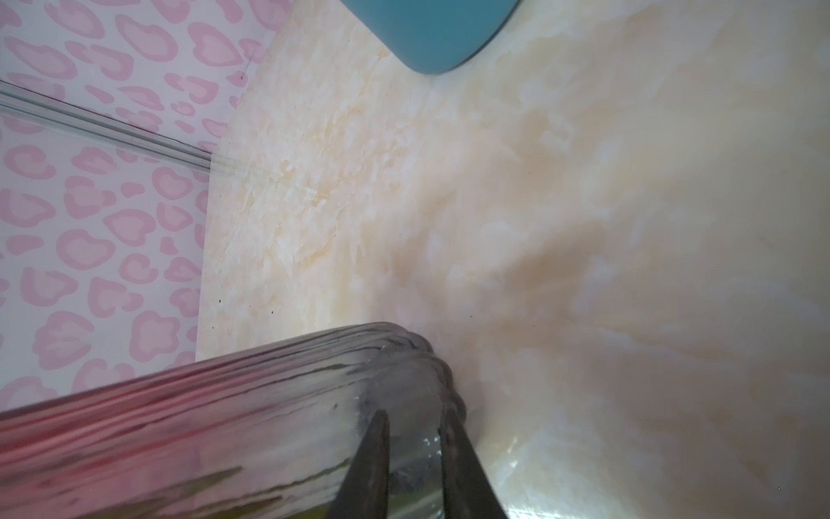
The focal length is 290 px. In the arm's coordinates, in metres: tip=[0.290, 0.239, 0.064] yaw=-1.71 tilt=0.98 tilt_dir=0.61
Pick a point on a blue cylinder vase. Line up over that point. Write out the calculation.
Blue cylinder vase: at (439, 35)
Going straight down, the gripper lands at: (496, 394)
Offset right in the picture ≈ -0.006 m
Offset up in the picture ≈ 0.165 m
Picture right, in the arm's axes = (cos(yaw), sin(yaw)) = (cos(-1.71), sin(-1.71)) = (-0.139, -0.990)
Picture up, in the arm's axes = (-sin(yaw), cos(yaw)) = (0.990, -0.139)
Move = offset right × picture right + offset up × picture up = -0.006 × (-0.139, -0.990) + 0.165 × (0.990, -0.139) = (0.164, -0.017) m
Target = tip + move = (0.290, 0.239) + (0.164, -0.017) = (0.454, 0.222) m
Length of the move = √(0.164² + (-0.017)²) = 0.165 m
Lined up before moving (within 0.02 m)? 0.165 ≥ 0.02, so no
